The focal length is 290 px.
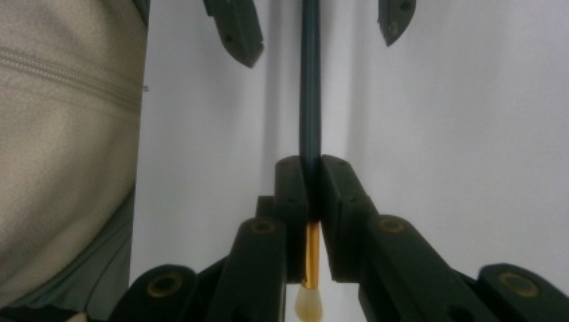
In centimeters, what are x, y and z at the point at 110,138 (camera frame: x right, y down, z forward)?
(-11.4, -1.4, 19.1)

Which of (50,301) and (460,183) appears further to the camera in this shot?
(50,301)

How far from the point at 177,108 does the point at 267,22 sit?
0.067m

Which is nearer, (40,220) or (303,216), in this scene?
(303,216)

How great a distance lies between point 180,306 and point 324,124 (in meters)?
0.122

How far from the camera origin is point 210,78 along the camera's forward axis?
158 millimetres

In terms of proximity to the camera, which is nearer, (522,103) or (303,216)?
(303,216)

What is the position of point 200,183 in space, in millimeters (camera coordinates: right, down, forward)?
(-46, 12, 161)

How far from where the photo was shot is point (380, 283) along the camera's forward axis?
0.209 feet

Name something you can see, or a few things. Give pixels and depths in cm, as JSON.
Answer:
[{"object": "pale eraser", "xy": [309, 305], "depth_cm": 9.4}]

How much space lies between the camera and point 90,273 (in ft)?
0.766

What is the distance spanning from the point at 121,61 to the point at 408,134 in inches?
7.04

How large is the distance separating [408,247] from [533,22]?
16.5cm

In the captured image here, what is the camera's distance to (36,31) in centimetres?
15.1

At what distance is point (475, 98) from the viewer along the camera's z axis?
15.4 cm

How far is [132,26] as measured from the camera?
0.192 m

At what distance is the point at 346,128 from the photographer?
0.157 meters

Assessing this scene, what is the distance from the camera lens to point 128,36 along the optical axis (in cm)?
18.9
